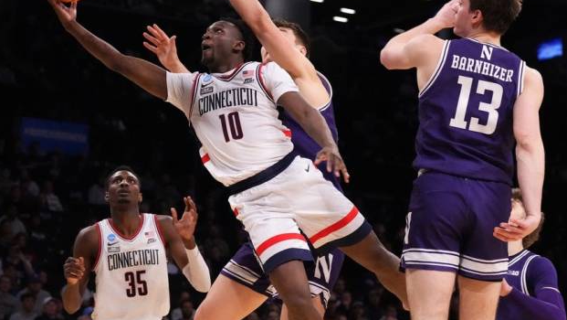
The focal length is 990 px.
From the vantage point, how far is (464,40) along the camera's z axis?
4.97m

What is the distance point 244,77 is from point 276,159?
55 cm

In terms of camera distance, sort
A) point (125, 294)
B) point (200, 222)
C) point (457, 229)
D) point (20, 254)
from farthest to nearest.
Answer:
point (200, 222)
point (20, 254)
point (125, 294)
point (457, 229)

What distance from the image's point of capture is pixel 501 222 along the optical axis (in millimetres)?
4864

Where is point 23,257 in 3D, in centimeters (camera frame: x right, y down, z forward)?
(-364, 136, 1384)

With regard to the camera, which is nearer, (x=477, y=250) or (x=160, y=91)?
(x=477, y=250)

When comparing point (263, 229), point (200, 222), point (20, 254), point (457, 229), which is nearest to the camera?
point (457, 229)

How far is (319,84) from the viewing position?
6289 millimetres

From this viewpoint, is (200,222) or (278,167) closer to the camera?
(278,167)

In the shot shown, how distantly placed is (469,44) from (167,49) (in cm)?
245

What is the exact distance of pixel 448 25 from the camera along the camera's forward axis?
533 cm

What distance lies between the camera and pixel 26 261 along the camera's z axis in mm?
13797

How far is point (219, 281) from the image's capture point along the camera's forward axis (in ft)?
20.5

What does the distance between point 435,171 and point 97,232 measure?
3541mm

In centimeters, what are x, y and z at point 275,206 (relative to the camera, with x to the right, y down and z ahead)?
(-5, 27, 572)

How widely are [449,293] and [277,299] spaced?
10.7 meters

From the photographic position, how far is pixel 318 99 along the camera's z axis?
6.24m

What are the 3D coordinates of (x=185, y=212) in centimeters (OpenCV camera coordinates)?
(-68, 36, 685)

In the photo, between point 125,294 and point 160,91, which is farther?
point 125,294

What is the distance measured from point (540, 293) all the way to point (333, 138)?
4.94 ft

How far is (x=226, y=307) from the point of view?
20.1 ft

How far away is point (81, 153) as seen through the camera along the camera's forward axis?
1992 centimetres

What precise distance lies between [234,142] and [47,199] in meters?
11.0
